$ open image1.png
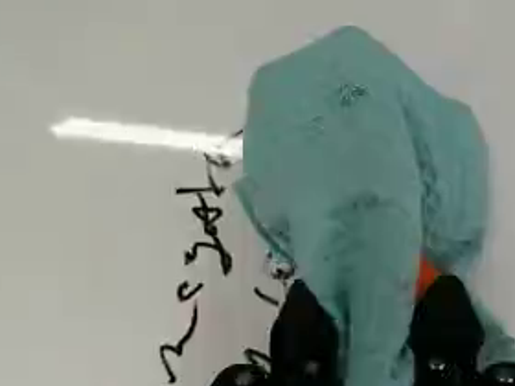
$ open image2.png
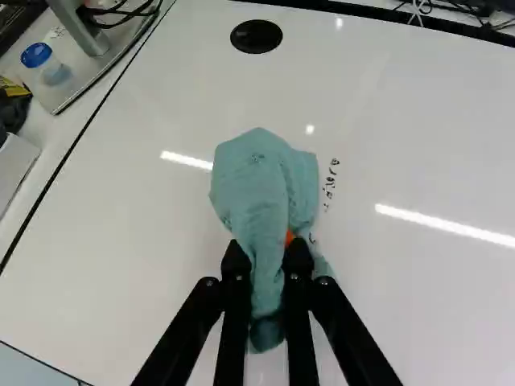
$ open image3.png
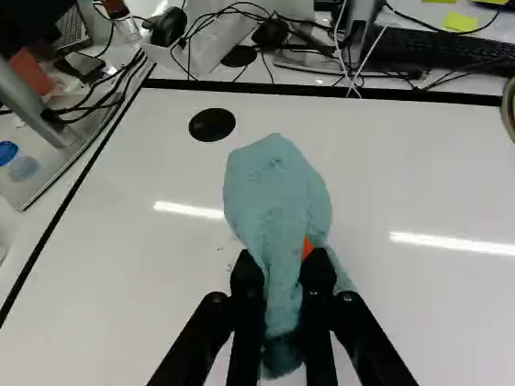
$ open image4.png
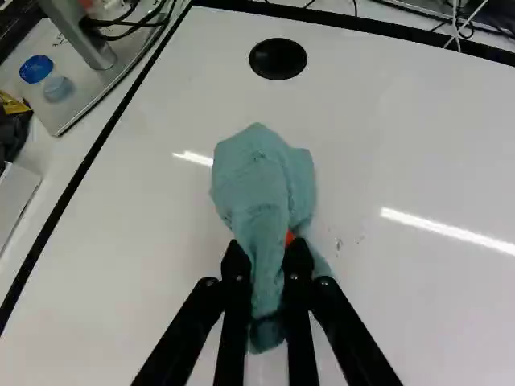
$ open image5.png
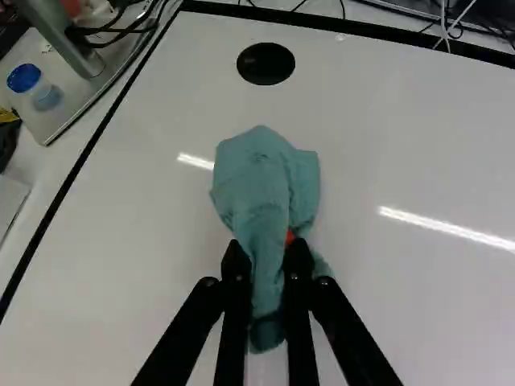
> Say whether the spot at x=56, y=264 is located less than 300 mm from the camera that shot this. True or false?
true
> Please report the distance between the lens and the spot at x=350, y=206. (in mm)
Roughly 210 mm.
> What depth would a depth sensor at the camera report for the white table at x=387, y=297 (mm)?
Close to 179 mm.
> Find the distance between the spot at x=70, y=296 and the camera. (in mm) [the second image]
Somewhere near 176 mm.
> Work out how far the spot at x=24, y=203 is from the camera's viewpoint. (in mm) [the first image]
Somewhere near 256 mm.
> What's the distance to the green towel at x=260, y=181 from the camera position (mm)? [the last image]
Roughly 144 mm from the viewpoint.
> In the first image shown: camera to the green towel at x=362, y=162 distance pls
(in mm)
Somewhere near 134 mm.
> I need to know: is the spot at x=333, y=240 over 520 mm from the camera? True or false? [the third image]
false
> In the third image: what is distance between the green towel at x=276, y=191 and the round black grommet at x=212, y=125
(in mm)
Straight line: 324 mm.
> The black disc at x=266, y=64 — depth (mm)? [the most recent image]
Close to 279 mm.
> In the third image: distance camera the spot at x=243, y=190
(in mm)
Close to 139 mm.
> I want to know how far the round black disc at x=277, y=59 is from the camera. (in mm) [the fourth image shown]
The round black disc at x=277, y=59 sits about 281 mm away.
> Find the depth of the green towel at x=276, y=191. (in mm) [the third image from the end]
129 mm.
